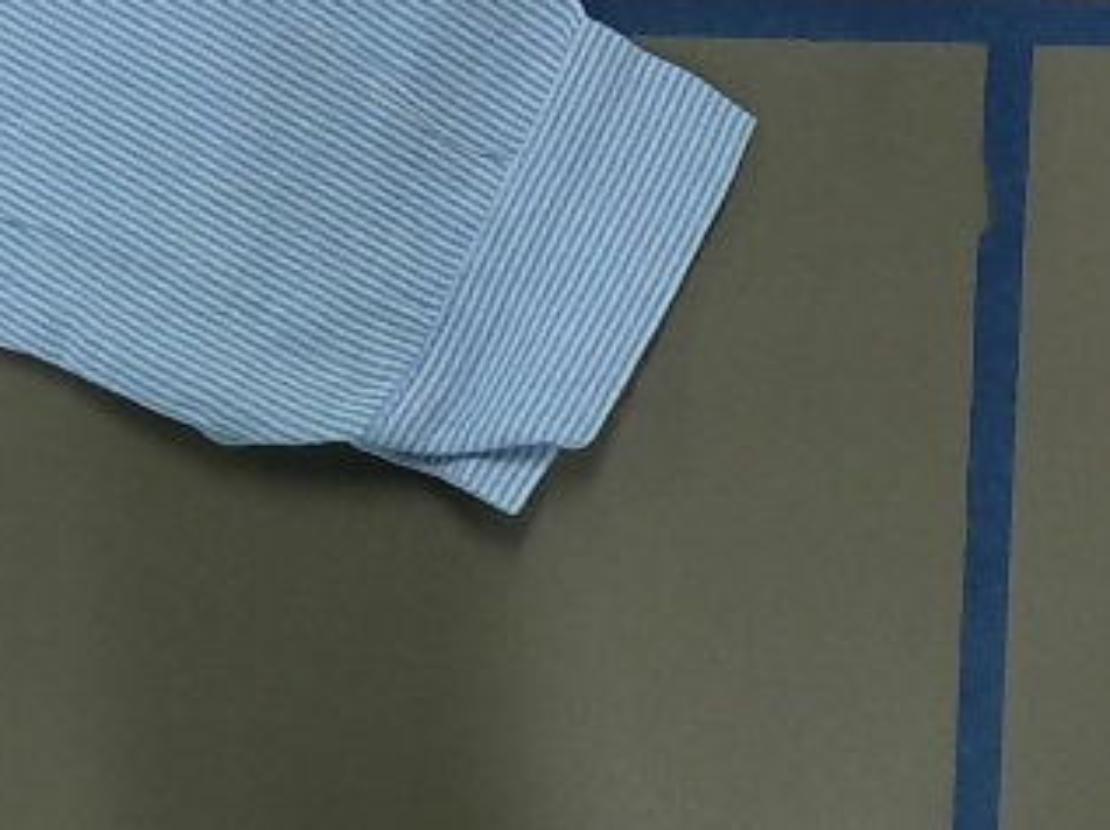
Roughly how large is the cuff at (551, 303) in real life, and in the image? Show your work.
Physical size ≈ 10.2 cm
Edges: (455, 484), (678, 67)
Apparent size = √((678 - 455)² + (484 - 67)²) = 473 px
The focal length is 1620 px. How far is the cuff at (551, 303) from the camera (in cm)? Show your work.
Depth = focal length · physical size / apparent size = 1620 · 10.2 / 473 = 34.9 cm
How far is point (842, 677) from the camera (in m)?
0.355
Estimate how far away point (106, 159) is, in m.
0.359
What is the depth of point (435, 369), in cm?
35.1
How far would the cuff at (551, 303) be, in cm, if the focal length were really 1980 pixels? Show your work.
Depth = focal length · physical size / apparent size = 1980 · 10.2 / 473 = 42.7 cm
